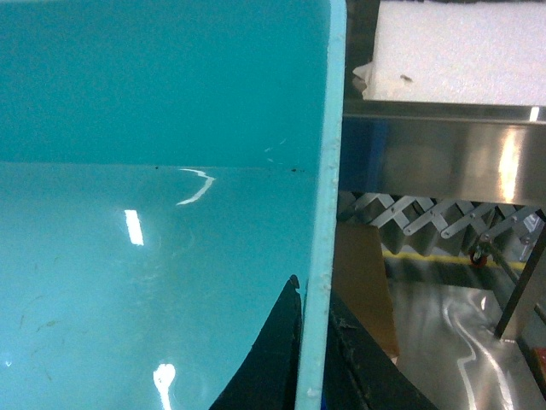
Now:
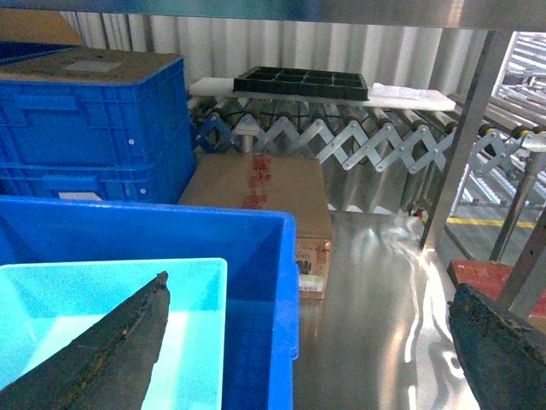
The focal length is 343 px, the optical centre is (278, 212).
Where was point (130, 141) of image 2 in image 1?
hidden
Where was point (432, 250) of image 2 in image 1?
[512, 342]
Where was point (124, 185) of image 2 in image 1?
hidden
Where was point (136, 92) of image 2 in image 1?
hidden
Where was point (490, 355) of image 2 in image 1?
on the gripper
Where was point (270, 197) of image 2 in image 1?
hidden
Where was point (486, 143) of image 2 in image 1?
out of view
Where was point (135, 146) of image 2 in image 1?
hidden
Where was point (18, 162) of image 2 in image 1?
hidden
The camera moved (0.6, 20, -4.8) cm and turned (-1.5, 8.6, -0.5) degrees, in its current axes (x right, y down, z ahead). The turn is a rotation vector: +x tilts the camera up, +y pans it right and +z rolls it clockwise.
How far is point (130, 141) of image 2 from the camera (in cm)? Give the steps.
Same point in image 1: hidden, so can't triangulate
Depth by eye ≈ 65.3 cm
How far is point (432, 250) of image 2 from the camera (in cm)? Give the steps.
Same point in image 1: (512, 342)
Lens distortion: small
With the camera's turn undone = (512, 342) rotated by (1.5, -8.6, 0.5) degrees = (440, 323)
Shift in y = 323 - 250 = 73 px
Pixels from centre = 323 - 212 = 111 px
Depth = (focal length · move down - pixels from centre · move ahead) / shift = (343 · 20 - 111 · (-4.8)) / 73 = (6860 - (-532.8)) / 73 = 7392.8 / 73 = 101.3 cm
